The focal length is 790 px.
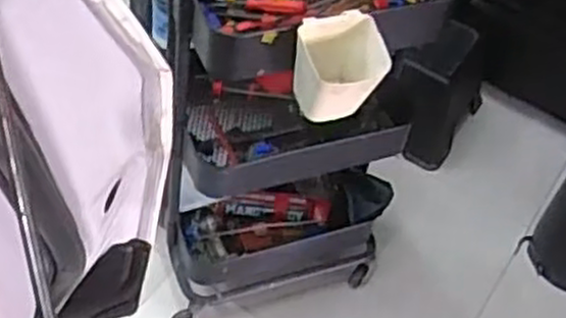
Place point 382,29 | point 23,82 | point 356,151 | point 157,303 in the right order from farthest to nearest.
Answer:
point 157,303
point 356,151
point 382,29
point 23,82

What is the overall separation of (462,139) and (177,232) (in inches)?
37.10

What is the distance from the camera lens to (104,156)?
1.136 ft

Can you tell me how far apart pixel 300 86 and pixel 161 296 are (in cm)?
67.5

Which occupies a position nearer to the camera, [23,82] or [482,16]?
[23,82]

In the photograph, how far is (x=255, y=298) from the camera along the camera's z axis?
167.7 centimetres

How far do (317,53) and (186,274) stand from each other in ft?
2.136

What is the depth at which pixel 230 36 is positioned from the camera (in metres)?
1.102

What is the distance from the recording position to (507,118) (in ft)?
7.185

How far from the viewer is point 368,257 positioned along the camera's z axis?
1.736m

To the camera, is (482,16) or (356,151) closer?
(356,151)

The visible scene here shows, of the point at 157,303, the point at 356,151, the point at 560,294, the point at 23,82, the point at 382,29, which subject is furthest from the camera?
the point at 560,294

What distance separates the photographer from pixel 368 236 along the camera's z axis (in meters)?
1.736

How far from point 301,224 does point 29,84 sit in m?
1.353

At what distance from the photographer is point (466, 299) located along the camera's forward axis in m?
1.785

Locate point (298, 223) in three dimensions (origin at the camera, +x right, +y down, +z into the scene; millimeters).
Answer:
(31, 132, 1609)

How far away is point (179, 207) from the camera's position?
1.543 meters

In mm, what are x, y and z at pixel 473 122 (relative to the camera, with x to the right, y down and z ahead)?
(529, -100, 2218)

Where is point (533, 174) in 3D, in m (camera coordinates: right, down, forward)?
(0.642, 0.041, 2.050)

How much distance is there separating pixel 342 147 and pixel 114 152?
1087 mm

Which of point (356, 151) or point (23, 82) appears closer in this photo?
point (23, 82)

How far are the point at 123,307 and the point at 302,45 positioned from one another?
59.0cm

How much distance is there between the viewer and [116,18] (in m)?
0.275
